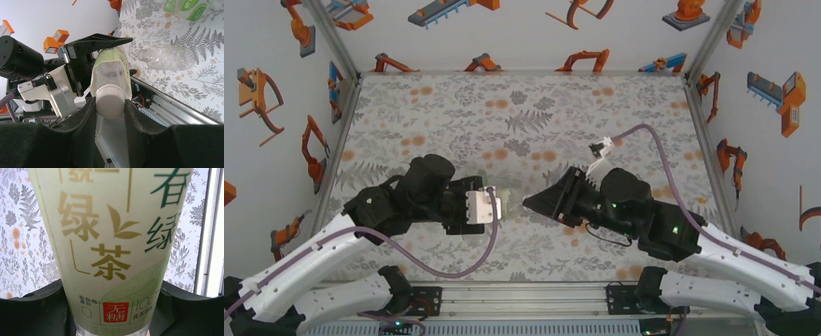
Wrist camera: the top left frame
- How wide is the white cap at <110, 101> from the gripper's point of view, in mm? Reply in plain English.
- It's about 29 millimeters across.
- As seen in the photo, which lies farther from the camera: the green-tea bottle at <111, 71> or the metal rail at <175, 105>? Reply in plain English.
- The metal rail.
